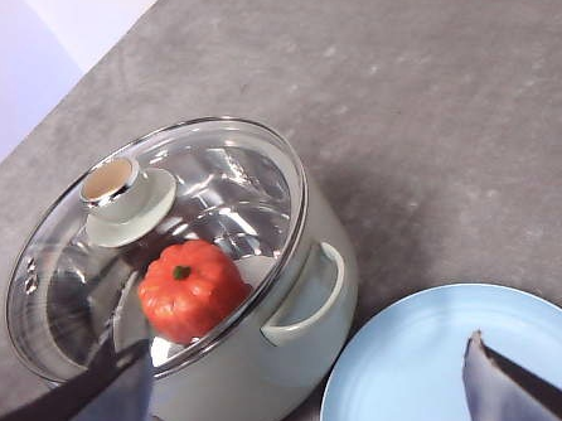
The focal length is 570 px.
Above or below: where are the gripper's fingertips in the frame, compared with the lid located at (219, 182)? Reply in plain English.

In the frame, the gripper's fingertips are below the lid located at (219, 182).

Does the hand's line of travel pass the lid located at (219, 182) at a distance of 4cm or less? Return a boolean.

False

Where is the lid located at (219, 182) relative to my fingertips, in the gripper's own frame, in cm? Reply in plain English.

In the end effector's own frame, reaching the lid located at (219, 182) takes a move of 7.8cm to the left, 5.7cm down and 37.0cm forward.

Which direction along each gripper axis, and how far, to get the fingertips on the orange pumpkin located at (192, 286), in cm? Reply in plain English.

Go 8.4cm to the left, 10.4cm down and 25.5cm forward.

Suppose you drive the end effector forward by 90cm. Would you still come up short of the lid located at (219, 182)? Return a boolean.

False

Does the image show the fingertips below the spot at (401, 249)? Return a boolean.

True.

